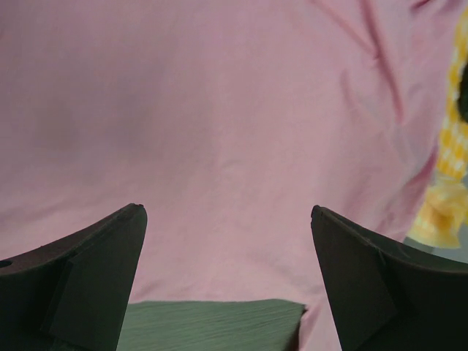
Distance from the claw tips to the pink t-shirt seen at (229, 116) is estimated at 12 cm.
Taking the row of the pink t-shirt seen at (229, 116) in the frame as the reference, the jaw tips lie below it.
